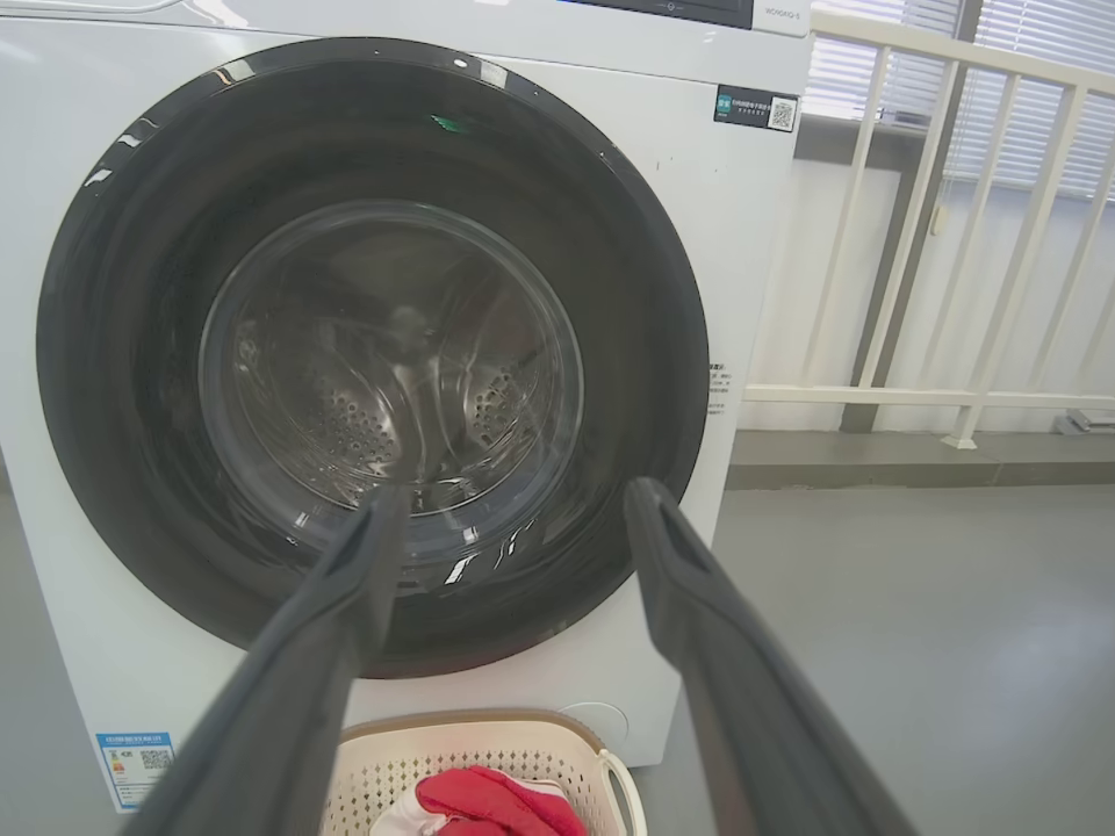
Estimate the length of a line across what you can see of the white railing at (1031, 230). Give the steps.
Actual size ≈ 93.6 cm
Endpoints: (1000, 406), (1062, 65)
Size in pixels = √((1062 − 1000)² + (406 − 65)²) = 347 px
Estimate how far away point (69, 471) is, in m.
0.407
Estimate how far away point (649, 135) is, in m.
0.415
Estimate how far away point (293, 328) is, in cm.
46.0
